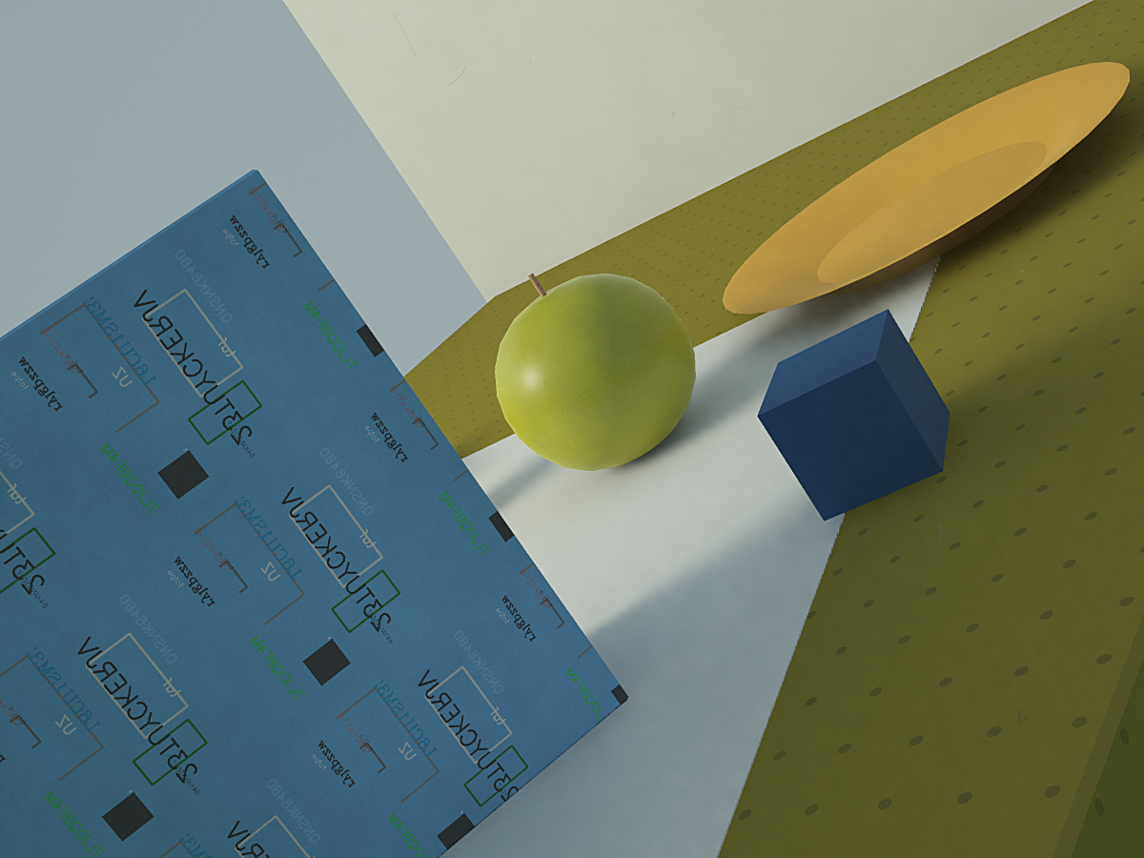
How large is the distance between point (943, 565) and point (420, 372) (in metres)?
0.786

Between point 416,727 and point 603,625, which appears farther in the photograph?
point 603,625

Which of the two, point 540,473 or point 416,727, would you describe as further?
point 540,473

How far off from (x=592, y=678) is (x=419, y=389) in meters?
0.671

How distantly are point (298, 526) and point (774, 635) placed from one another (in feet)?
0.418

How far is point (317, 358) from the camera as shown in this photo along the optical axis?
0.361 m

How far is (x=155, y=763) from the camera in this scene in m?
0.353

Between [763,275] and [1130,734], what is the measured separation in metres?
0.419

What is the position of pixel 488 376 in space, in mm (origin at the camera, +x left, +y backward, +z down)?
(55, -932, -35)

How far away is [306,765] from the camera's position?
1.198ft

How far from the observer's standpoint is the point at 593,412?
545 mm

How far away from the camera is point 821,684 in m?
0.342

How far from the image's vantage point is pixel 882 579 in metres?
0.370

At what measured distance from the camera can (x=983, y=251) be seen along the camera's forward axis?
1.820 ft

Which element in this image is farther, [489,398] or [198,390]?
[489,398]

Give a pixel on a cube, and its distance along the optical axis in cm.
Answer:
[856, 417], 40.3 cm

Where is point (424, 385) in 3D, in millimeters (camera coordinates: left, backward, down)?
(108, -1046, -32)

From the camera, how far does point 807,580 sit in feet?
1.292
